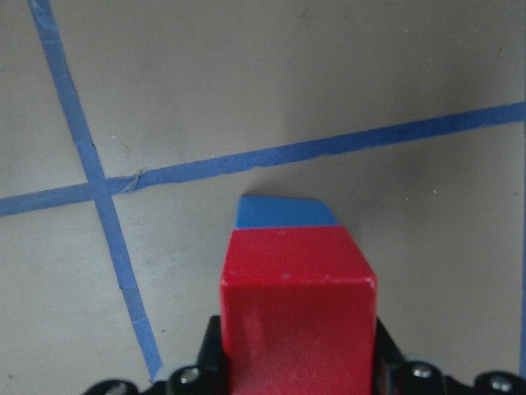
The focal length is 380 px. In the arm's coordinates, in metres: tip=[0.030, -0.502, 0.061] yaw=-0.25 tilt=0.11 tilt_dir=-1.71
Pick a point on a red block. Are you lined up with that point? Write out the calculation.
Red block: at (298, 285)
Spot straight below the gripper: (283, 271)
Offset right in the image ≈ -0.001 m
Offset up in the image ≈ 0.039 m (as if seen from straight overhead; perspective puts the point's pixel below the landing spot)
Image right, in the arm's axes = (cos(yaw), sin(yaw)) = (cos(-0.25), sin(-0.25)) = (0.969, -0.247)
Image up, in the arm's axes = (-sin(yaw), cos(yaw)) = (0.247, 0.969)
Move = offset right * image right + offset up * image up = -0.001 * (0.969, -0.247) + 0.039 * (0.247, 0.969) = (0.009, 0.038) m
New position = tip + move = (0.030, -0.502) + (0.009, 0.038) = (0.039, -0.464) m
Distance to move = sqrt(0.009^2 + 0.038^2) = 0.039 m
Lined up (within 0.02 m)? 0.039 >= 0.02, so no
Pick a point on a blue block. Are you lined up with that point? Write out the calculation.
Blue block: at (258, 211)
Spot straight below the gripper: (283, 271)
Offset right in the image ≈ -0.013 m
Offset up in the image ≈ 0.043 m
Image right, in the arm's axes = (cos(yaw), sin(yaw)) = (cos(-0.25), sin(-0.25)) = (0.969, -0.247)
Image up, in the arm's axes = (-sin(yaw), cos(yaw)) = (0.247, 0.969)
Move = offset right * image right + offset up * image up = -0.013 * (0.969, -0.247) + 0.043 * (0.247, 0.969) = (-0.002, 0.045) m
New position = tip + move = (0.030, -0.502) + (-0.002, 0.045) = (0.028, -0.457) m
Distance to move = sqrt((-0.002)^2 + 0.045^2) = 0.045 m
Lined up (within 0.02 m)? 0.045 >= 0.02, so no
